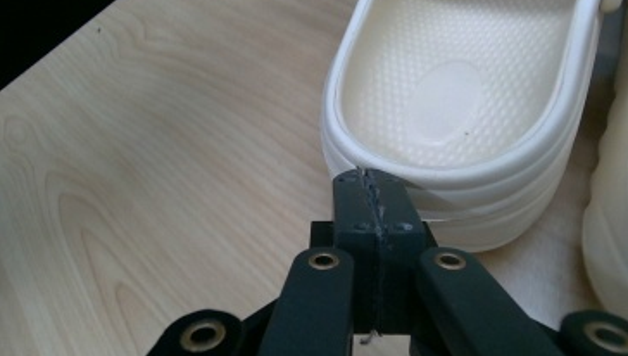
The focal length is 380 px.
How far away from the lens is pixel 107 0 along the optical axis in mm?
385

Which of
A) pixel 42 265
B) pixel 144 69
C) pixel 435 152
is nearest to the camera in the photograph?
pixel 435 152

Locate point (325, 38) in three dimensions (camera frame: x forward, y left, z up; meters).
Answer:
(0.240, -0.007, 0.089)

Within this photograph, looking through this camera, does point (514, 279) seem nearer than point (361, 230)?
No

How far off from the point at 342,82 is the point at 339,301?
94mm

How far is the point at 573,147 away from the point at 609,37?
6.7cm

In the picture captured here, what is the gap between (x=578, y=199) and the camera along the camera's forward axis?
142 mm

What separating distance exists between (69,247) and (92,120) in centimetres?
10.1

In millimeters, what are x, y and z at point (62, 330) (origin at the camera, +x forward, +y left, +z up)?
(189, 123, -75)

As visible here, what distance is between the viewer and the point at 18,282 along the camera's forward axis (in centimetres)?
21.6

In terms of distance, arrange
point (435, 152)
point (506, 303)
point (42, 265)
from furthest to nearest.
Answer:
point (42, 265) → point (435, 152) → point (506, 303)

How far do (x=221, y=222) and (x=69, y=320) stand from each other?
0.09 metres

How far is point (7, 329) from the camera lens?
20.1cm

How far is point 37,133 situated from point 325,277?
0.31 m

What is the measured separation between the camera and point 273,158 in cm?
20.3

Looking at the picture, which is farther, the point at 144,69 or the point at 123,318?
the point at 144,69

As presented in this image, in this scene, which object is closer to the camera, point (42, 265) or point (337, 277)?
point (337, 277)

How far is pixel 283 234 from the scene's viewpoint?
0.18 metres

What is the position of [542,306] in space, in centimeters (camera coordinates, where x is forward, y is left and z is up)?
(12.8, -8.1, -4.6)

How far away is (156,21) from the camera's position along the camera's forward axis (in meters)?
0.32

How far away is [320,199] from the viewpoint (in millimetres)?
180

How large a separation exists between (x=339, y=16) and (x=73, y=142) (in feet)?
0.66

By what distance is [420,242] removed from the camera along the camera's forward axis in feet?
0.25
